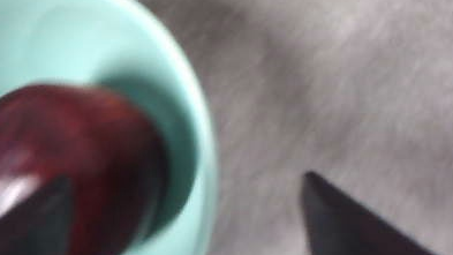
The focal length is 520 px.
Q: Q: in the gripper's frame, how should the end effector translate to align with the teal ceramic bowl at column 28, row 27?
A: 55 millimeters to the left, then 19 millimeters up
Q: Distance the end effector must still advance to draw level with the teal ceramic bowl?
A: 71 millimeters
